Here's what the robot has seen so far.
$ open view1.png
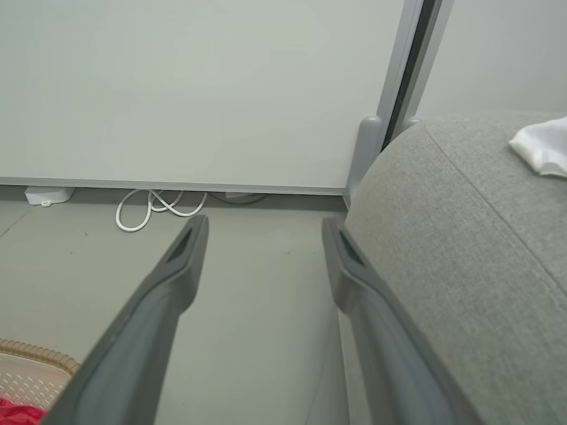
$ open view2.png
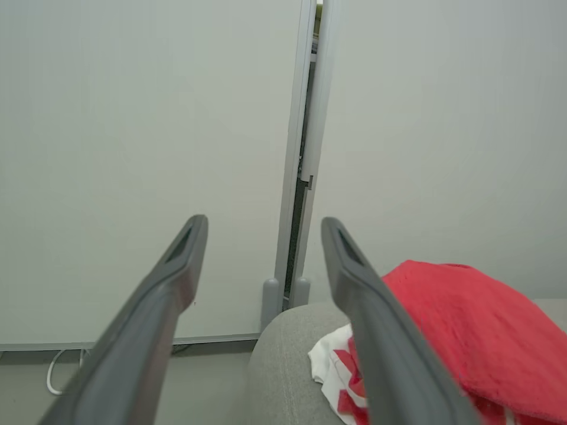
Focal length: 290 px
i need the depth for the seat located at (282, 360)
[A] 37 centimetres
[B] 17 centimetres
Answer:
A
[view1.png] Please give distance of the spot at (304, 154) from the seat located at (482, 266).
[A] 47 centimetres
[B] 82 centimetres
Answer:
A
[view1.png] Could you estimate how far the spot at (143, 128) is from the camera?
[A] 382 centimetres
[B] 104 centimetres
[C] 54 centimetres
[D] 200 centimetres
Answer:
C
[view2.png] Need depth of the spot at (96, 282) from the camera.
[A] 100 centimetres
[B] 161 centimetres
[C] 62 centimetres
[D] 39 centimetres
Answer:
C
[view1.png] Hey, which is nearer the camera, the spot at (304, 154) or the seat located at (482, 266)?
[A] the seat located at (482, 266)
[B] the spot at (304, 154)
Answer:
A
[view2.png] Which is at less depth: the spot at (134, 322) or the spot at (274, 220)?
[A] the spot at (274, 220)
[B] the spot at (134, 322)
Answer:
B
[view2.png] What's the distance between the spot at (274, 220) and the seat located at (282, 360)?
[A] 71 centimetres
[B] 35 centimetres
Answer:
B
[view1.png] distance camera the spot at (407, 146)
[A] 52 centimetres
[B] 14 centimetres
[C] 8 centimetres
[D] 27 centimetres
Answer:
D
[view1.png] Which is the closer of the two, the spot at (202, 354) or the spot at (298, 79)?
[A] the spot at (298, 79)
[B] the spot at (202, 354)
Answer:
B
